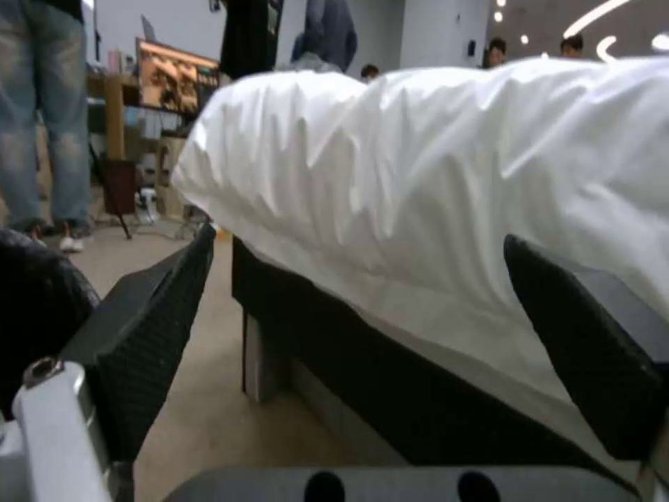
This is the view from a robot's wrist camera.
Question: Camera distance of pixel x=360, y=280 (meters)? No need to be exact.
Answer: 0.37 m.

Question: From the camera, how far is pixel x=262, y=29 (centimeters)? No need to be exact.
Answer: 171 cm.

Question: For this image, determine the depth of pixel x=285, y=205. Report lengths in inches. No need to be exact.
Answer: 17 in.

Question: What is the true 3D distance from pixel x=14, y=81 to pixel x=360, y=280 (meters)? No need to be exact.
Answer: 1.55 m.

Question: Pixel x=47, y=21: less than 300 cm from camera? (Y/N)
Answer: Y.

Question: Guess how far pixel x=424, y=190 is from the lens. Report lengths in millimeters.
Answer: 302 mm.

